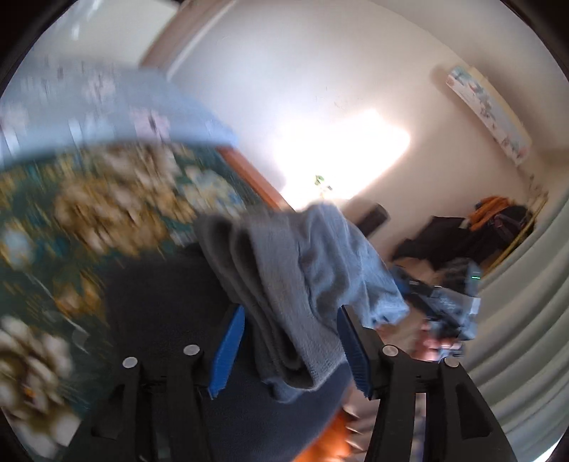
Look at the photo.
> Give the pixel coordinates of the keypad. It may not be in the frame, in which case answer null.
null
> Between pixel (230, 134) and pixel (400, 243), what's closest to the camera?
pixel (230, 134)
> how about pixel (332, 311), is it farther than 0.068m from the camera
(yes/no)
yes
> Point to the blue-grey fleece garment, then give the depth in m. It may not be in the frame, in which case answer null.
(306, 277), 0.16m
